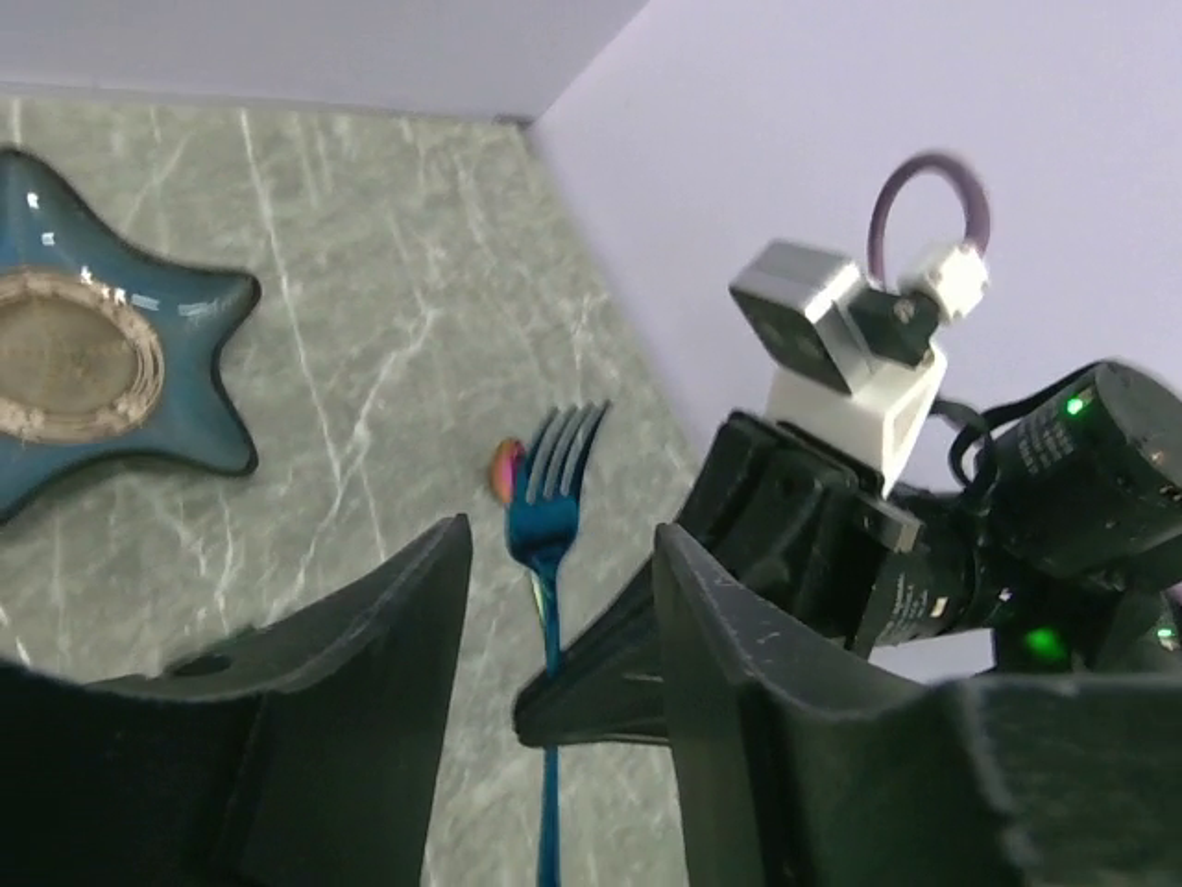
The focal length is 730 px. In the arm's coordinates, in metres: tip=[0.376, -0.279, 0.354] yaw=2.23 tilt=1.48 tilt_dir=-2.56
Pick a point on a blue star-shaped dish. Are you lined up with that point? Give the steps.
Blue star-shaped dish: pixel (96, 303)
Where the gripper would land if it went straight down: (145, 747)
Error right in the image ≈ -0.102 m
Error up in the image ≈ 0.229 m
Image right, in the arm's axes = (cos(yaw), sin(yaw)) = (cos(2.23), sin(2.23)) = (-0.612, 0.790)
Image up, in the arm's axes = (-sin(yaw), cos(yaw)) = (-0.790, -0.612)
Move = error right * image right + error up * image up = -0.102 * (-0.612, 0.790) + 0.229 * (-0.790, -0.612) = (-0.118, -0.221) m
Target = tip + move = (0.376, -0.279) + (-0.118, -0.221) = (0.258, -0.500) m
Distance to move = sqrt((-0.118)^2 + (-0.221)^2) = 0.251 m
Lined up (within 0.02 m)? 0.251 >= 0.02, so no
